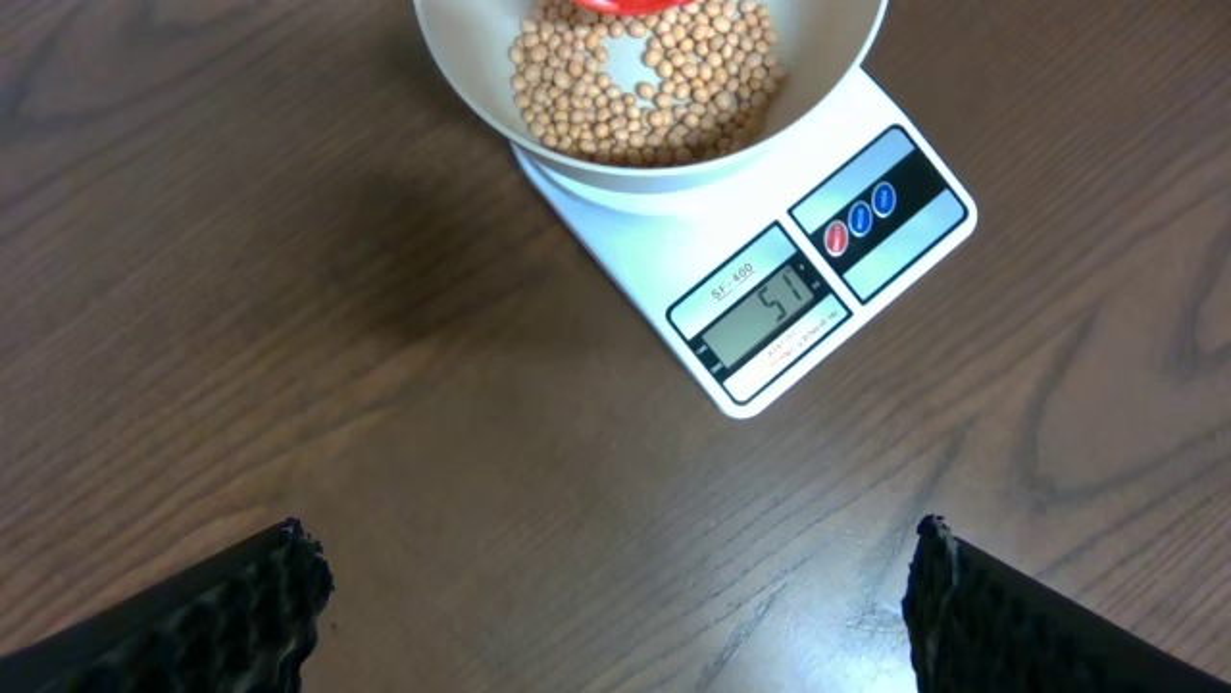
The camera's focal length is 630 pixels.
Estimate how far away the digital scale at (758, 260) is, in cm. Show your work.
Real size ≈ 15.4 cm
Opposite edges: (624, 290), (874, 82)
Size in the image = √((874 - 624)² + (290 - 82)²) = 325 px
Distance = focal length × real size / size in the image = 630 × 15.4 / 325 = 29.9 cm
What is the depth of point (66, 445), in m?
0.304
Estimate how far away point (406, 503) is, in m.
0.296
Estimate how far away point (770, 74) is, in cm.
27.2
